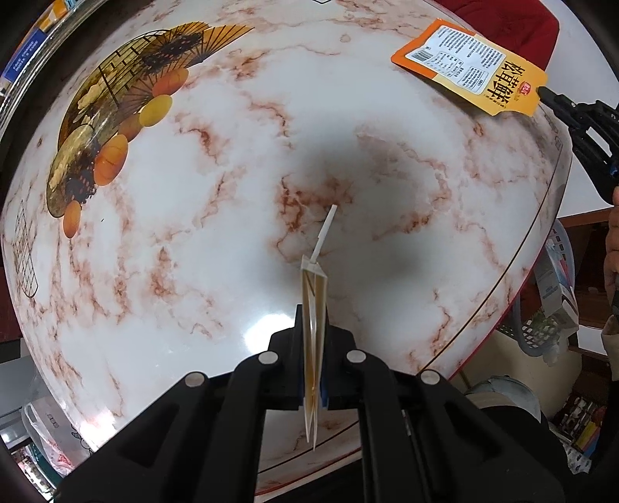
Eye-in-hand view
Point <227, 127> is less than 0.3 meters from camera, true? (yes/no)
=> yes
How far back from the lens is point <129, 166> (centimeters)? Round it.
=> 17
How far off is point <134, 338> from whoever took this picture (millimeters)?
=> 164
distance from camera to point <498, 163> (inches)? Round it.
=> 6
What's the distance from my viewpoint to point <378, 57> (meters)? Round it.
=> 0.17
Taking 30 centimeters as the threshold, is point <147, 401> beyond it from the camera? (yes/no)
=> no
